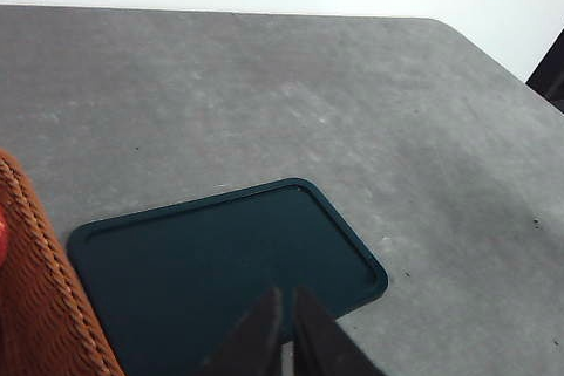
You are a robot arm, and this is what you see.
measured fingertip distance to the tray located at 215,274 - 0.357 meters.
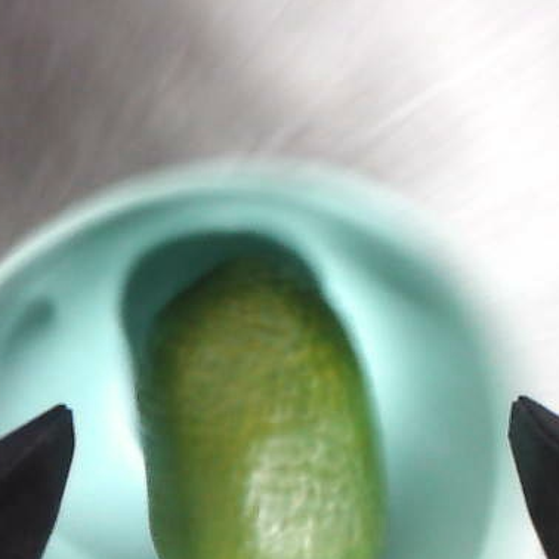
measured fingertip distance to the avocado located at 262,442 - 0.024 meters.
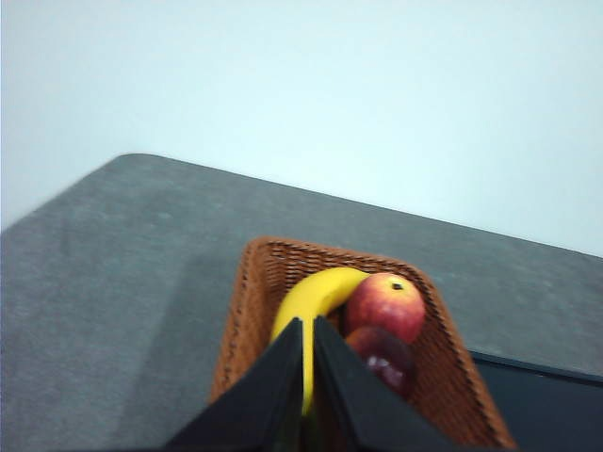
measured fingertip distance to the banana located at 316,297 - 0.273 meters.
